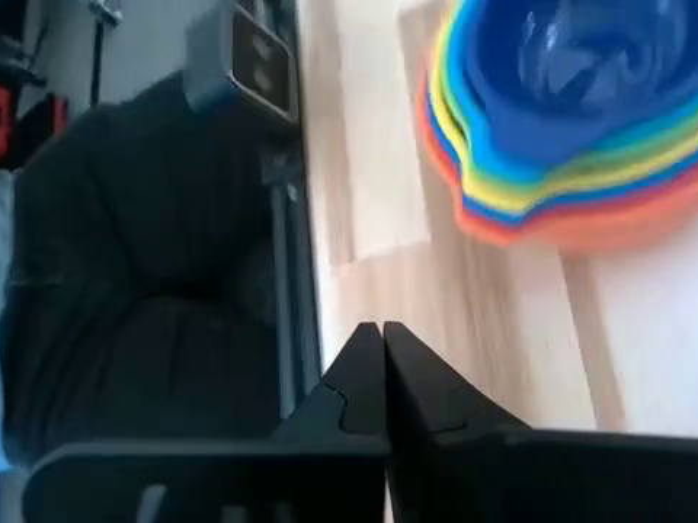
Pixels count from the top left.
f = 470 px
[request] When you look at this photo, can you tell me which of the two, the spot at <253, 464> or the spot at <101, 25>, is positioned farther away from the camera that took it? Return JSON.
[reply] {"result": "spot at <101, 25>"}
[request] closest to cam between the spot at <575, 404> and the spot at <186, 208>? Return JSON.
[reply] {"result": "spot at <575, 404>"}
[request] The spot at <550, 411> vs the spot at <506, 195>, which is nearer the lens? Return JSON.
[reply] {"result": "spot at <506, 195>"}
[request] I'd like the distance from the camera to the spot at <47, 102>. (Unit: cm) Return JSON.
[reply] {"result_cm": 206.5}
[request] how far is it the spot at <575, 404> to the spot at <506, 195>
(Unit: cm) Return JSON.
[reply] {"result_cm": 7.6}
